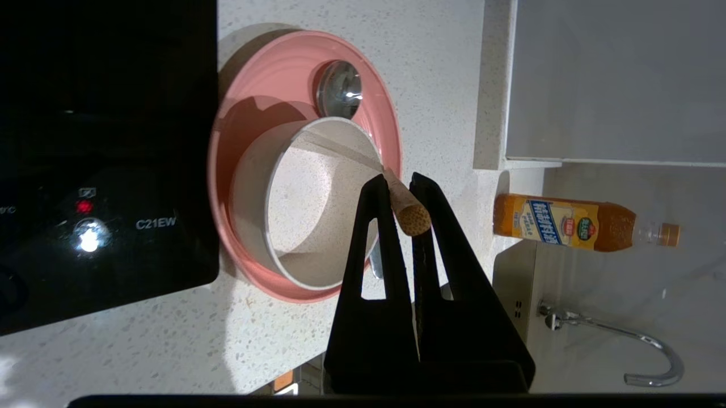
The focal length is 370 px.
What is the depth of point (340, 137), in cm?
27.6
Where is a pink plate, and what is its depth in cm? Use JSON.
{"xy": [267, 85], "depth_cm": 25.3}
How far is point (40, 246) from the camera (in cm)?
17.0
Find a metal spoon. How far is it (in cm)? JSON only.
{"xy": [338, 89], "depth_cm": 28.5}
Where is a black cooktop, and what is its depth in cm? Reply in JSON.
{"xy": [102, 141], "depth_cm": 18.3}
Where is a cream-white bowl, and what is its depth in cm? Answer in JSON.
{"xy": [306, 198], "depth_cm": 29.3}
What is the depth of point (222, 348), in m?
0.257
